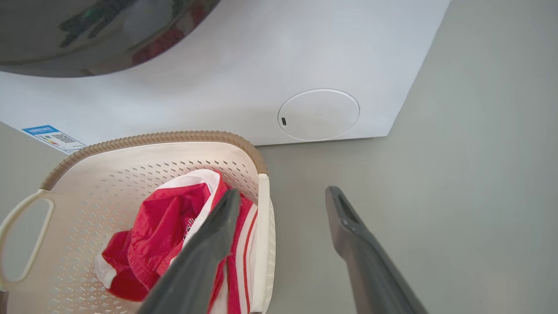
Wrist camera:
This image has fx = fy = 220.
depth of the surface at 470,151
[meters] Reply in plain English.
The range from the camera to the surface at 470,151 is 0.299 metres.
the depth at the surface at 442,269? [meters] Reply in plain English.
The surface at 442,269 appears at a camera distance of 0.260 metres.
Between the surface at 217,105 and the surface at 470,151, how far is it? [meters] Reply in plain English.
The vector from the surface at 470,151 to the surface at 217,105 has a length of 0.354 metres.
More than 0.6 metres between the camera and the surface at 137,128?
no
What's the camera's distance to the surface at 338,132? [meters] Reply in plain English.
Seen from the camera, the surface at 338,132 lies at a depth of 0.325 metres.
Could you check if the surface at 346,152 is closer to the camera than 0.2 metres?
no
